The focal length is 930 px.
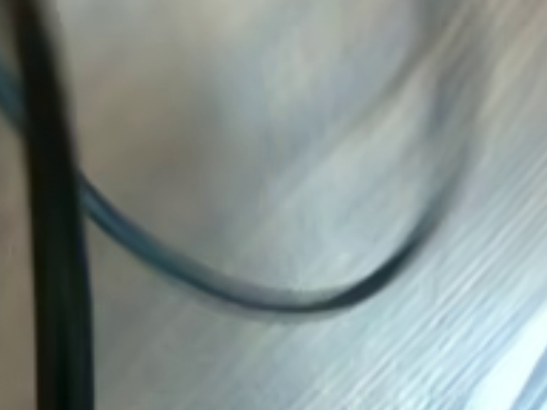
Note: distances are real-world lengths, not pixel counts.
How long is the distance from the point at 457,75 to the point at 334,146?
0.04 m

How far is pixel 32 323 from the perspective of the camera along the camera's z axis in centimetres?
23.0

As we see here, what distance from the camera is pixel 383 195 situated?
24.5cm

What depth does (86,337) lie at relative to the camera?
0.23m

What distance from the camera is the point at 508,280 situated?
25.7 centimetres

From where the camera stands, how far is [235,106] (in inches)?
9.13

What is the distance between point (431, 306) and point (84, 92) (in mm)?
106

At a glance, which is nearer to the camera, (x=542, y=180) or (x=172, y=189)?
(x=172, y=189)

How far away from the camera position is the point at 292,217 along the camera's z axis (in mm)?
241

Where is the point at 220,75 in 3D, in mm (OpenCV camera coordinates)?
(-14, -32, 230)

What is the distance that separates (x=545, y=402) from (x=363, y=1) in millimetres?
118

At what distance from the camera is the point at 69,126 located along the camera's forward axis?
22.3 centimetres

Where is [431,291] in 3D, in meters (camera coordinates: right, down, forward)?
(0.039, 0.022, 0.253)

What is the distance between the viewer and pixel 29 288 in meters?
0.23

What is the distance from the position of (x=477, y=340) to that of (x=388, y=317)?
2.5cm

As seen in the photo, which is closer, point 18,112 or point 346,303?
point 18,112

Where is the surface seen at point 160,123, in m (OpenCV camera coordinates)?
(-0.028, -0.020, 0.228)

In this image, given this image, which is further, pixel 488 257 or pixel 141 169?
pixel 488 257

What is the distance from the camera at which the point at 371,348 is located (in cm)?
25.3
